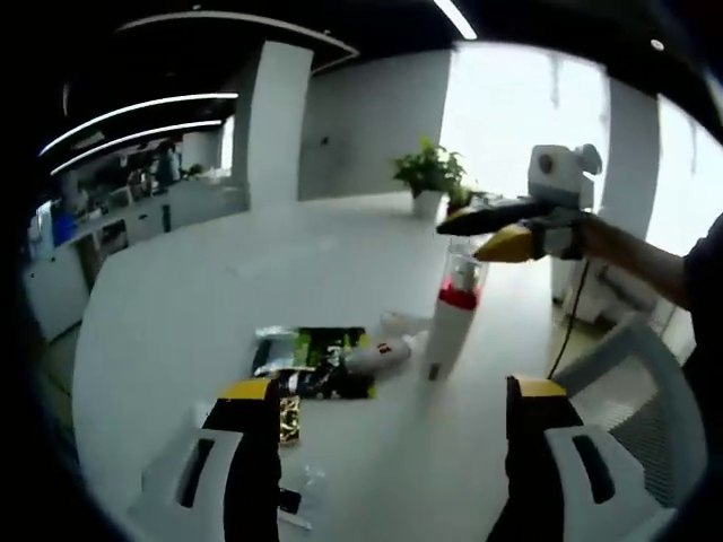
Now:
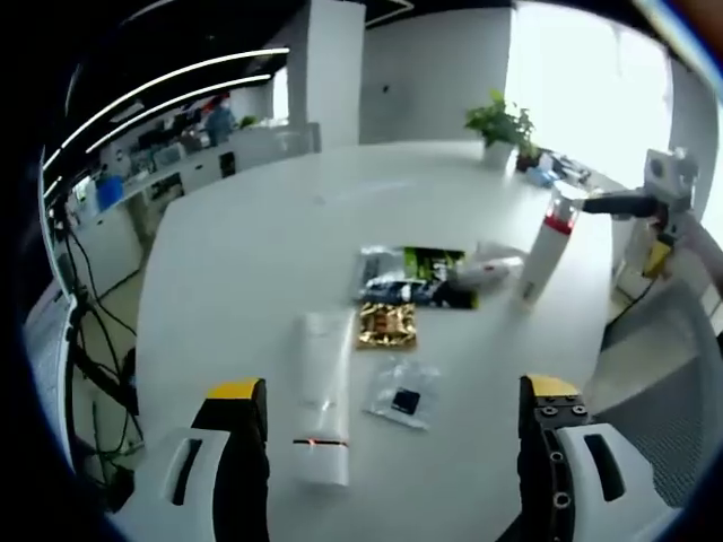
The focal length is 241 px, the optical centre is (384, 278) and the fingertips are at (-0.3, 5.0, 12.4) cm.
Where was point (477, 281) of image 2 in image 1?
[371, 366]
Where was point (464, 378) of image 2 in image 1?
[353, 479]
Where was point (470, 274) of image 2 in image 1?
[361, 360]
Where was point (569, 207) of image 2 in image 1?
[474, 271]
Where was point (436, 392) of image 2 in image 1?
[320, 495]
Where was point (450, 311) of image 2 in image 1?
[340, 402]
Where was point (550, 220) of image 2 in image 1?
[448, 293]
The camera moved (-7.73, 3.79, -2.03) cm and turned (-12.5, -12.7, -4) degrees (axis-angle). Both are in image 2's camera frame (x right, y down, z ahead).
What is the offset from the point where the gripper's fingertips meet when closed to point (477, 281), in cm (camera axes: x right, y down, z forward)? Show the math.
Same point in image 1: (371, 366)
Lens distortion: too large to triangulate
Estimated depth ≈ 28.7 cm
Right of the camera ≈ 11.6 cm
Down from the camera ≈ 0.4 cm
From the fingertips = (right, down, depth) − fingertips = (11.6, 0.4, 28.7) − (-0.3, 5.0, 12.4) = (11.9, -4.6, 16.3) cm
Is that point where the fingertips would close? no
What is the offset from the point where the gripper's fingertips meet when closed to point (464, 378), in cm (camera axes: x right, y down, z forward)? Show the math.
Same point in image 1: (353, 479)
Lens distortion: too large to triangulate
Estimated depth ≈ 21.0 cm
Right of the camera ≈ 7.8 cm
Down from the camera ≈ 9.8 cm
From the fingertips = (right, down, depth) − fingertips = (7.8, 9.8, 21.0) − (-0.3, 5.0, 12.4) = (8.1, 4.8, 8.6) cm
Is that point where the fingertips would close? no
